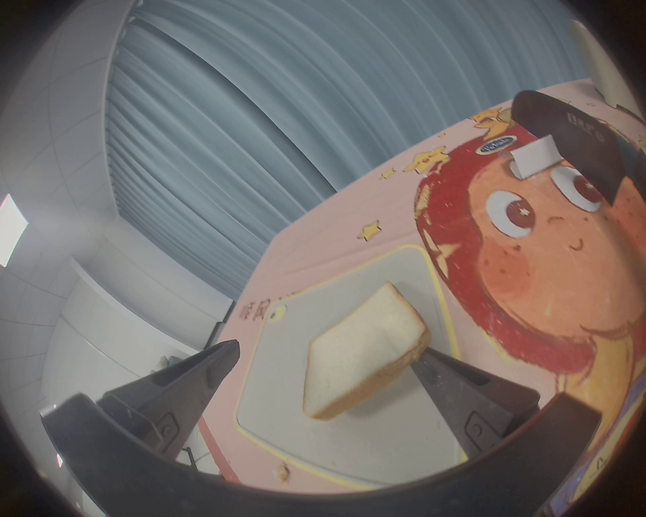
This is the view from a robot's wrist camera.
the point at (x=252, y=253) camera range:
1.69 metres
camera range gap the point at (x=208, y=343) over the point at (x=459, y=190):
2.61 metres
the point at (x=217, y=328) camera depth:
2.95 metres
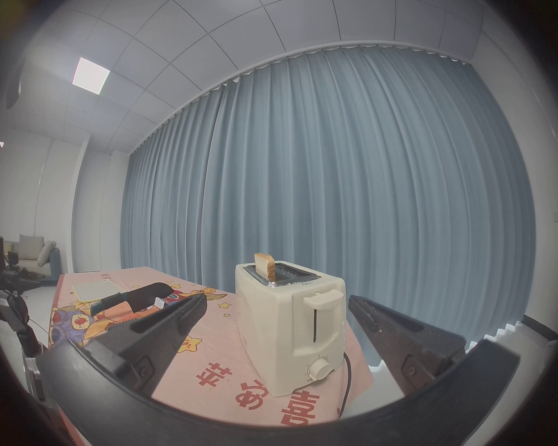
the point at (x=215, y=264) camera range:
1.22 metres
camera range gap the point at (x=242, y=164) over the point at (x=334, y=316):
0.96 metres
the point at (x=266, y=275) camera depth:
0.24 metres
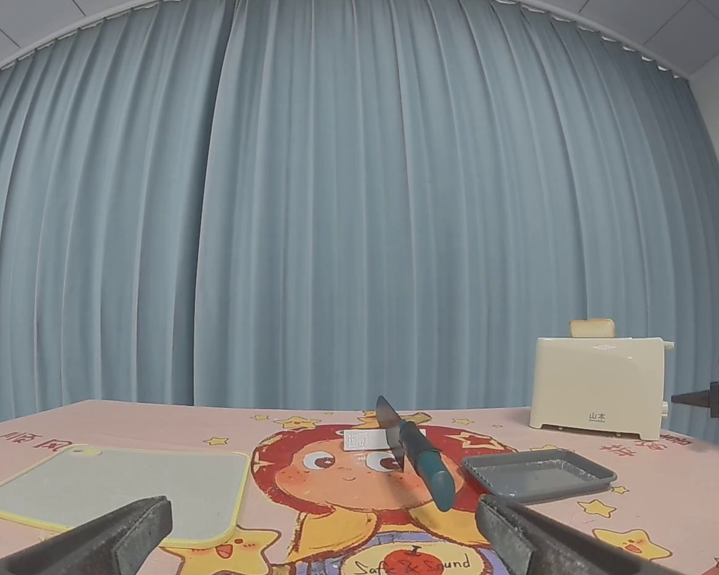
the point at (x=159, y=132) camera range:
1.22 metres
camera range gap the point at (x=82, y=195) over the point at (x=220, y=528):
0.97 metres
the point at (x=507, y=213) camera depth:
1.30 metres
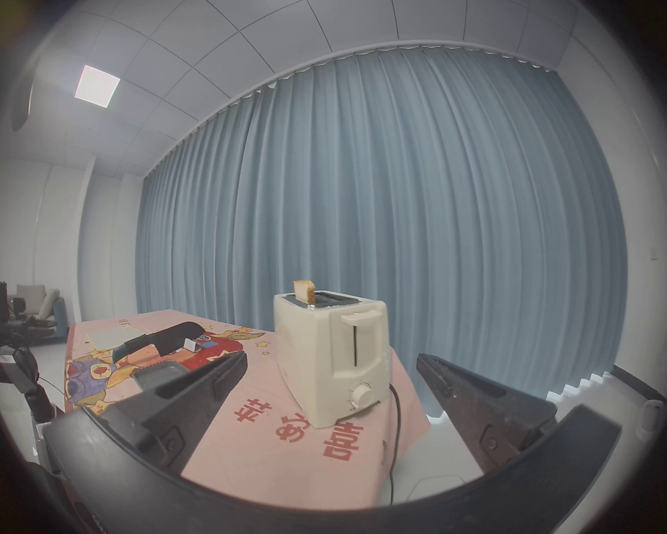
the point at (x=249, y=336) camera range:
0.53 metres
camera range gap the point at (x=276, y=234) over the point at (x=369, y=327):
0.94 metres
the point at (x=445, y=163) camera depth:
0.82 metres
